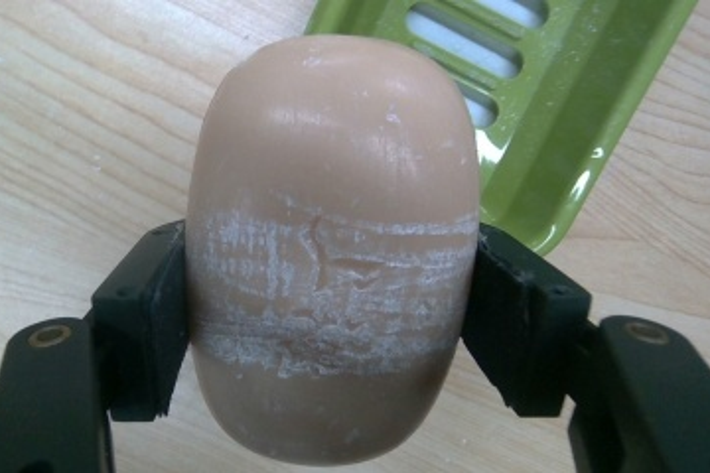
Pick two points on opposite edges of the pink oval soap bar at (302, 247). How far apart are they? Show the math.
Real span ≈ 5.2 cm
Opposite edges: (187, 236), (472, 264)
Span in pixels = √((472 − 187)² + (264 − 236)²) = 286 px
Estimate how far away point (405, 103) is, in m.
0.069
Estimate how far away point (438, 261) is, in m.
0.071
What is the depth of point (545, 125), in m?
0.142
